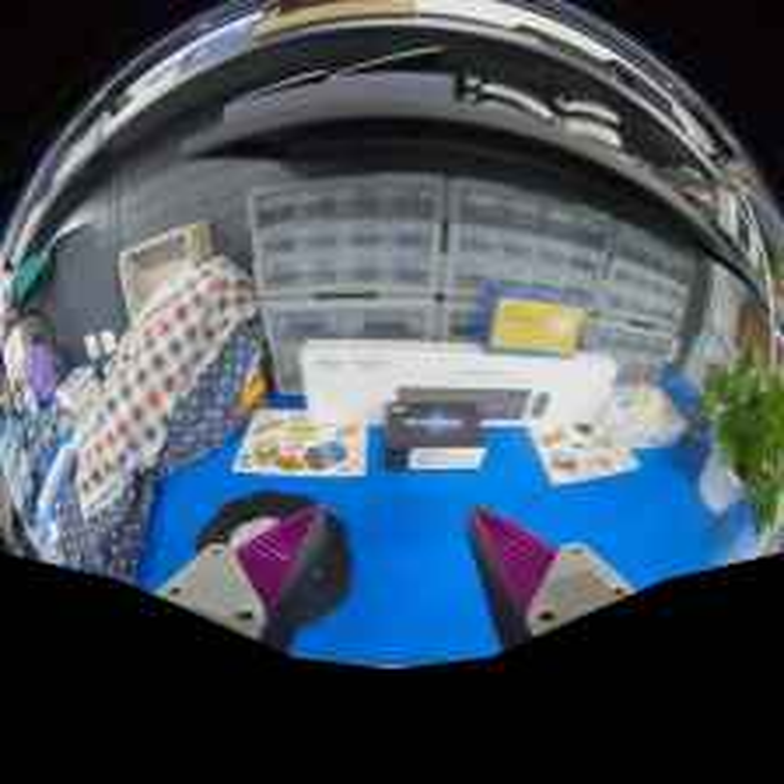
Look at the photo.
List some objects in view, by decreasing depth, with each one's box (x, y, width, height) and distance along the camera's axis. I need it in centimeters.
wicker basket: [119, 220, 95, 102]; 52.3 cm
clear plastic drawer cabinet: [581, 318, 98, 70]; 49.0 cm
clear plastic drawer cabinet: [262, 298, 176, 98]; 48.4 cm
sticker sheet: [231, 410, 137, 66]; 47.8 cm
clear plastic drawer cabinet: [438, 301, 45, 42]; 46.9 cm
white keyboard box: [301, 340, 319, 87]; 46.4 cm
sticker sheet: [528, 424, 112, 62]; 45.7 cm
small black box: [385, 402, 101, 67]; 42.8 cm
yellow and blue box: [480, 284, 104, 73]; 39.8 cm
clear plastic drawer cabinet: [248, 175, 196, 123]; 39.7 cm
clear plastic drawer cabinet: [444, 178, 168, 130]; 38.4 cm
black round mat: [196, 490, 158, 136]; 31.5 cm

